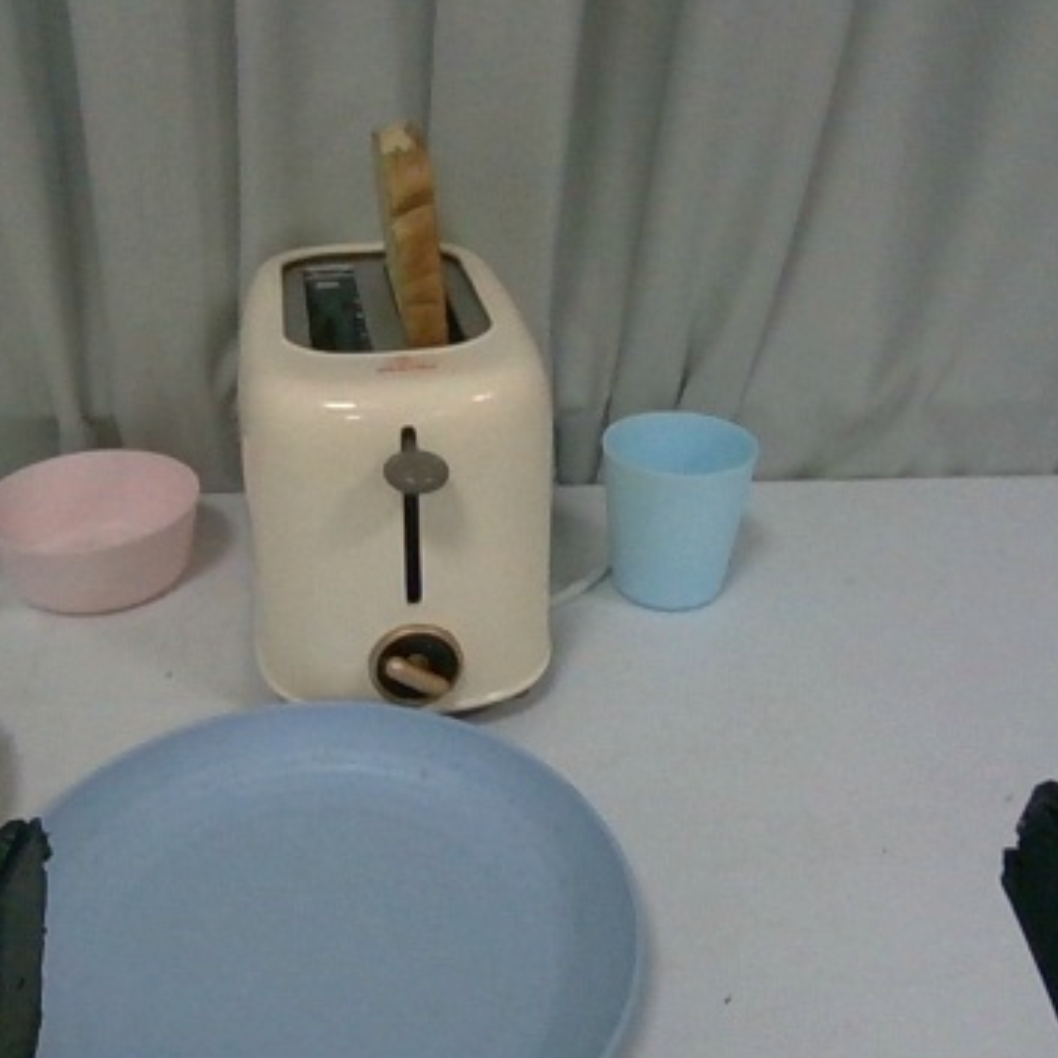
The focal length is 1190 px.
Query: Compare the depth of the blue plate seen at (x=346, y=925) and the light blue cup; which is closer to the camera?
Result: The blue plate.
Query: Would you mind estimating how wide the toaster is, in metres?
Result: About 0.126 m.
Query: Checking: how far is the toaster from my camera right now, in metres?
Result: About 0.449 m.
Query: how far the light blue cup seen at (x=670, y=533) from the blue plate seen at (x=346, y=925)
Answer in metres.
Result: About 0.268 m.
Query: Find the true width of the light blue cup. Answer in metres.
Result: About 0.064 m.
